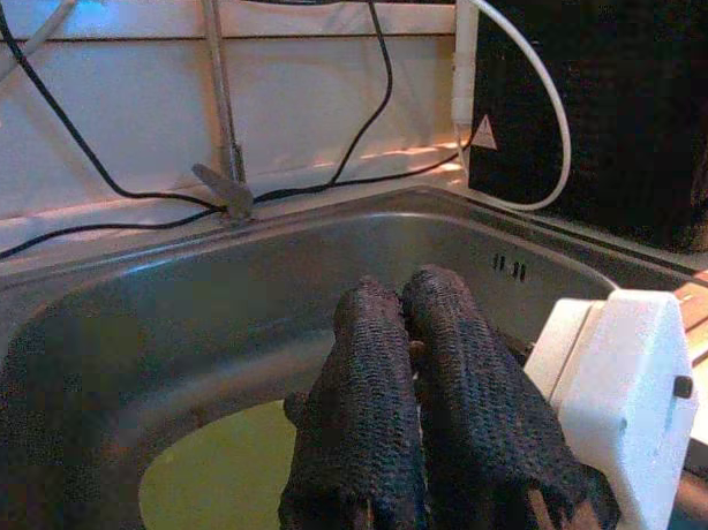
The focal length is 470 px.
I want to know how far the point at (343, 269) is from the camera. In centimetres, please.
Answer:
The point at (343, 269) sits about 58.7 cm away.
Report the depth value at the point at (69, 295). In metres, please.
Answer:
The point at (69, 295) sits about 0.423 m away.
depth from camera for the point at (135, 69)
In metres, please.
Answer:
0.469 m from the camera.
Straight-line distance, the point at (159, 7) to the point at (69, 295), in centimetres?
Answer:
Estimated: 28.9 cm.
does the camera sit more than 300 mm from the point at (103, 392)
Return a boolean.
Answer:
true
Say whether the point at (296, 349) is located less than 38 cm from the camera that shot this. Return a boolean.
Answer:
false
